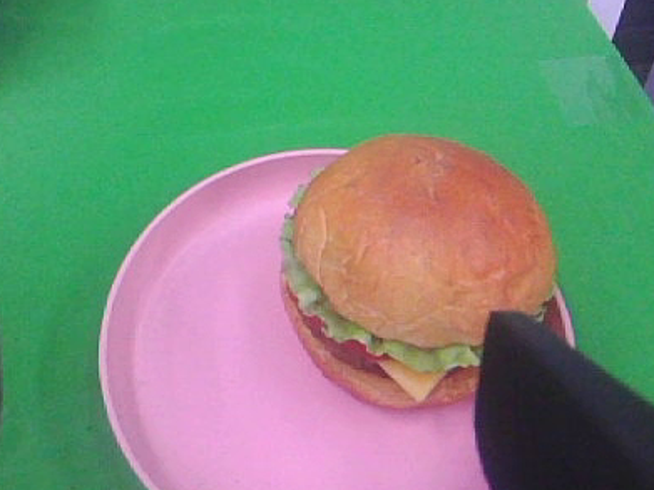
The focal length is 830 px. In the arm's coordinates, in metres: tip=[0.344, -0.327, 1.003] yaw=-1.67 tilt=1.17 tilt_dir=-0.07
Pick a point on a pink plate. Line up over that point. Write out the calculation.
Pink plate: at (203, 418)
Spot straight below the gripper: below the picture
Gap right in the picture: about -0.026 m
Gap up in the picture: about 0.118 m
Picture right, in the arm's axes = (cos(yaw), sin(yaw)) = (cos(-1.67), sin(-1.67)) = (-0.099, -0.995)
Picture up, in the arm's axes = (-sin(yaw), cos(yaw)) = (0.995, -0.099)
Move = gap right * picture right + gap up * picture up = -0.026 * (-0.099, -0.995) + 0.118 * (0.995, -0.099) = (0.120, 0.014) m
Goal = tip + move = (0.344, -0.327) + (0.120, 0.014) = (0.464, -0.313) m
Distance to move = sqrt(0.120^2 + 0.014^2) = 0.121 m
Lined up already (within 0.02 m)? 0.121 >= 0.02, so no
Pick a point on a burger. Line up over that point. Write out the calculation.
Burger: at (420, 261)
Spot straight below the gripper: below the picture
Gap right in the picture: about 0.062 m
Gap up in the picture: about 0.128 m
Picture right, in the arm's axes = (cos(yaw), sin(yaw)) = (cos(-1.67), sin(-1.67)) = (-0.099, -0.995)
Picture up, in the arm's axes = (-sin(yaw), cos(yaw)) = (0.995, -0.099)
Move = gap right * picture right + gap up * picture up = 0.062 * (-0.099, -0.995) + 0.128 * (0.995, -0.099) = (0.121, -0.074) m
Goal = tip + move = (0.344, -0.327) + (0.121, -0.074) = (0.465, -0.401) m
Distance to move = sqrt(0.121^2 + (-0.074)^2) = 0.142 m
Lined up already (within 0.02 m)? 0.142 >= 0.02, so no
